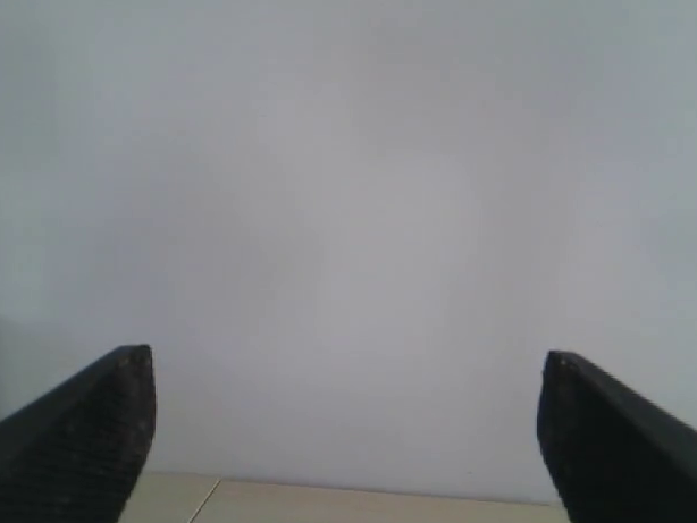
- depth reading for the point at (x=381, y=500): 75 centimetres
- the point at (x=371, y=348) camera range: 70 centimetres
- sensor-to-point at (x=670, y=8) distance: 54 centimetres
- the point at (x=313, y=20) depth: 60 centimetres
- the point at (x=397, y=112) distance from viewpoint: 61 centimetres
- range the point at (x=670, y=8) to the point at (x=371, y=348): 49 centimetres
- the point at (x=308, y=86) depth from viewpoint: 62 centimetres
- the point at (x=259, y=219) depth: 67 centimetres
